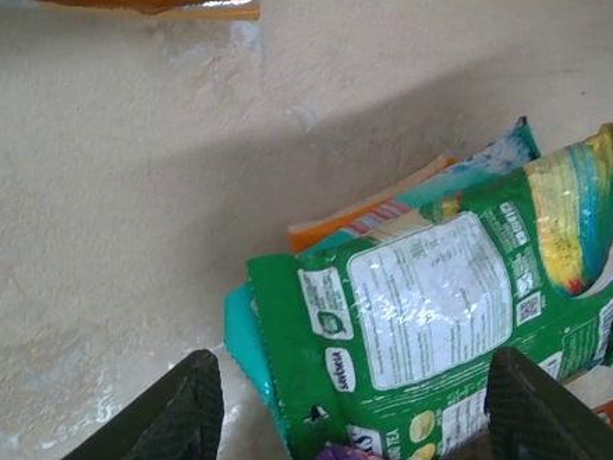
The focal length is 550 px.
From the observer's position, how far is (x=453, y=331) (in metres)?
0.194

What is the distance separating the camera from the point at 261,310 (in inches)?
7.41

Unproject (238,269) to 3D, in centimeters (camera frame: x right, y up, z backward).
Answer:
(-2.8, -1.7, -23.6)

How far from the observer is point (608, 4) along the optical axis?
290 mm

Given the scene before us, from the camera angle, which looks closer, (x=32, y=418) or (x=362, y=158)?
(x=32, y=418)

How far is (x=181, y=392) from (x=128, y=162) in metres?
0.152

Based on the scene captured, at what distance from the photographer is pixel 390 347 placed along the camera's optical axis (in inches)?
7.52

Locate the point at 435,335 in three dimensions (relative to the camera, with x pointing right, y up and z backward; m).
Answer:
(0.046, -0.037, -0.193)

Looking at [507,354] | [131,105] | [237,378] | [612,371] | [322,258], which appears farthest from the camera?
[612,371]

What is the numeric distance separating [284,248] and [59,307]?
0.091 metres

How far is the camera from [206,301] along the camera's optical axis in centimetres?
23.4

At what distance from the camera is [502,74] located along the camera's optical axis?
27.1 cm

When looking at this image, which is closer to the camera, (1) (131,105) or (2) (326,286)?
(2) (326,286)

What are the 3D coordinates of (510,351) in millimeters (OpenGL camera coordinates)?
(34, -20, -89)

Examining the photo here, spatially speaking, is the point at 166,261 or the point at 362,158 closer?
the point at 166,261

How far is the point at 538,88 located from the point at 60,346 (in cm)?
25.7

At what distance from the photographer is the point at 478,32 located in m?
0.263

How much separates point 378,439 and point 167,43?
0.581ft

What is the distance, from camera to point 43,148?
205 mm

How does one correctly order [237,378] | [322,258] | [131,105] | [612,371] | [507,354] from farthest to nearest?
[612,371] > [237,378] > [131,105] > [322,258] > [507,354]

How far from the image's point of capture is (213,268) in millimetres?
233

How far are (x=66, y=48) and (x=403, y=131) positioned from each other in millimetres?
147

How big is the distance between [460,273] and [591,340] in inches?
3.61
